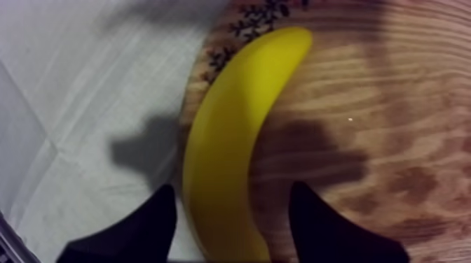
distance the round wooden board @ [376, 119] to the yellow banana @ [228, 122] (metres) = 0.091
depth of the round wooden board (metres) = 0.148
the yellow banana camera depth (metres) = 0.115
